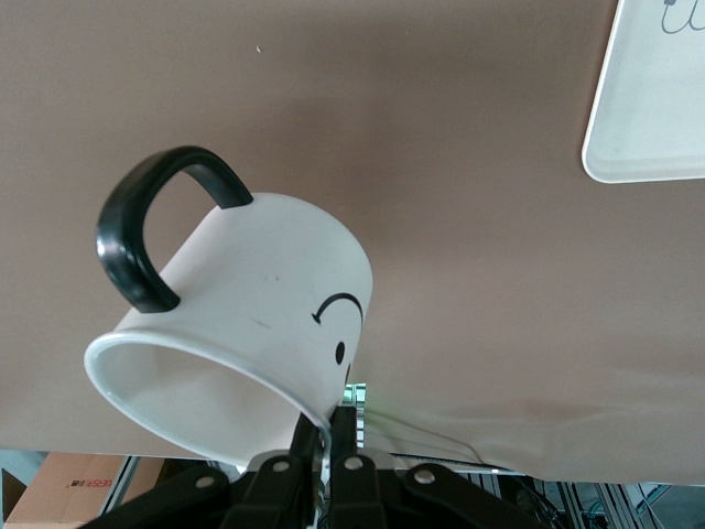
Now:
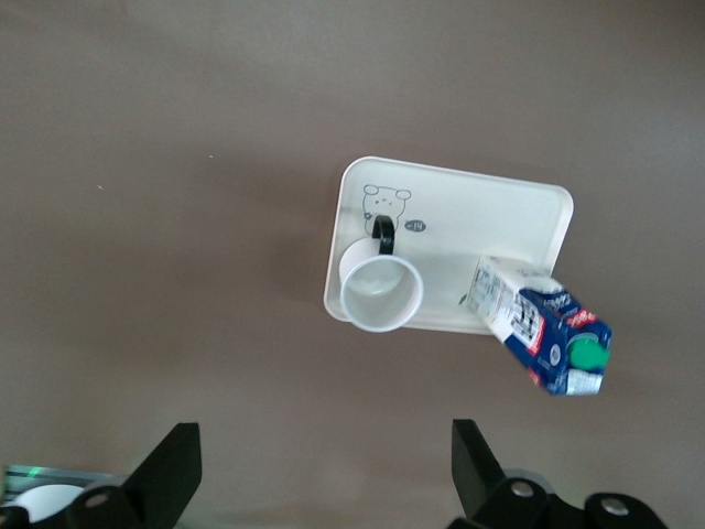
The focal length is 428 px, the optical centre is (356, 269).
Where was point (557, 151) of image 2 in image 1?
out of view
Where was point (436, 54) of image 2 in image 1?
out of view
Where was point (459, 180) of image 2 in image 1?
out of view
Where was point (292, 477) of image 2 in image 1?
[519, 374]
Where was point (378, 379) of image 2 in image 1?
[646, 256]
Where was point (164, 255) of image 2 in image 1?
[353, 131]
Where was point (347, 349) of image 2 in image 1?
[606, 222]
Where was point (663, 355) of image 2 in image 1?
out of view
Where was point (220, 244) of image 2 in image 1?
[428, 99]
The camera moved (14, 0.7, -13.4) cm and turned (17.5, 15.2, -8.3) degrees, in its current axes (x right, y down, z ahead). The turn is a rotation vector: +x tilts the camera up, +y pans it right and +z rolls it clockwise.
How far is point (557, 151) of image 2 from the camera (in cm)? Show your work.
Match in image 1: out of view, so can't triangulate
Depth by eye ≈ 53.3 cm
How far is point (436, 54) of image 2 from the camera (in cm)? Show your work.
Match in image 1: out of view, so can't triangulate
Depth by eye ≈ 47.7 cm
